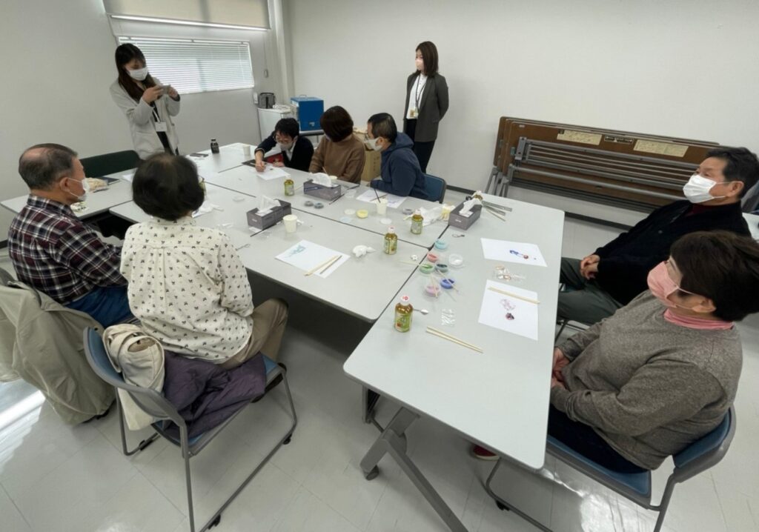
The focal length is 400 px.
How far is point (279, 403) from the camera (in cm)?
171.8
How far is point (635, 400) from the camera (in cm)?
101.8
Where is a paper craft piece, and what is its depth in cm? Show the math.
Location: (312, 257)
Edge pixels: (277, 255), (347, 259)
Apparent size = sqrt((347 - 277)^2 + (259 - 255)^2) = 70 px
Physical size: about 28.7 cm
Depth = focal length * physical size / apparent size = 400 * 28.7 / 70 = 164.0 cm
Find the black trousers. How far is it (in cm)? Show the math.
Location: (588, 442)
Edge pixels: (548, 416), (641, 472)
Apparent size = sqrt((641 - 548)^2 + (472 - 416)^2) = 109 px
Physical size: about 32.2 cm
Depth = focal length * physical size / apparent size = 400 * 32.2 / 109 = 118.2 cm
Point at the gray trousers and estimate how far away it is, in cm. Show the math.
Location: (582, 296)
Edge pixels: (562, 257), (602, 318)
Apparent size = sqrt((602 - 562)^2 + (318 - 257)^2) = 73 px
Physical size: about 32.0 cm
Depth = focal length * physical size / apparent size = 400 * 32.0 / 73 = 175.3 cm
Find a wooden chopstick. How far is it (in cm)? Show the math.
Location: (514, 295)
Edge pixels: (487, 287), (539, 303)
Apparent size = sqrt((539 - 487)^2 + (303 - 287)^2) = 54 px
Physical size: about 19.6 cm
Depth = focal length * physical size / apparent size = 400 * 19.6 / 54 = 145.2 cm
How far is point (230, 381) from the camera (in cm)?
128.3
